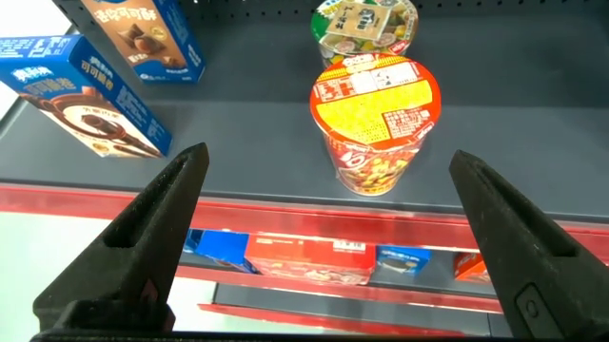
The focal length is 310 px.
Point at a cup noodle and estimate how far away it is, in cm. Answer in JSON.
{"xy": [375, 94], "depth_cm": 22.8}
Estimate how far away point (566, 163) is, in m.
0.300
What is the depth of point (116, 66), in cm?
45.3
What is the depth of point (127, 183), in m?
0.352
